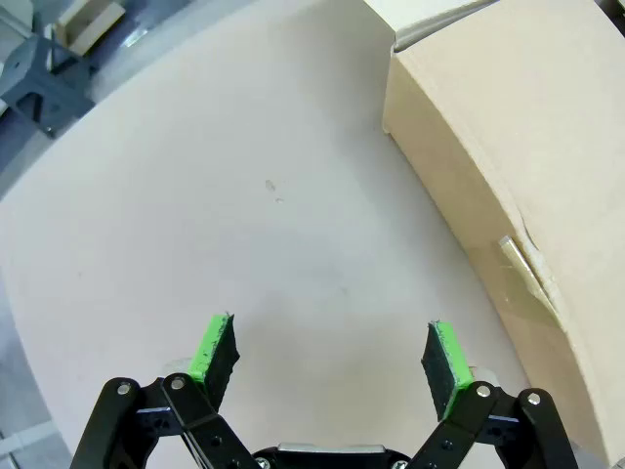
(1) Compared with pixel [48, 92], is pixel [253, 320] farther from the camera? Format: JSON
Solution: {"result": false}
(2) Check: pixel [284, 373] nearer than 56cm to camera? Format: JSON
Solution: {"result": true}
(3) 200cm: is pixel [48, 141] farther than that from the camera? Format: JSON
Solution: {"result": false}
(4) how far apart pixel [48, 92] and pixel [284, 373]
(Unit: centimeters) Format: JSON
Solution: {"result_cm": 146}
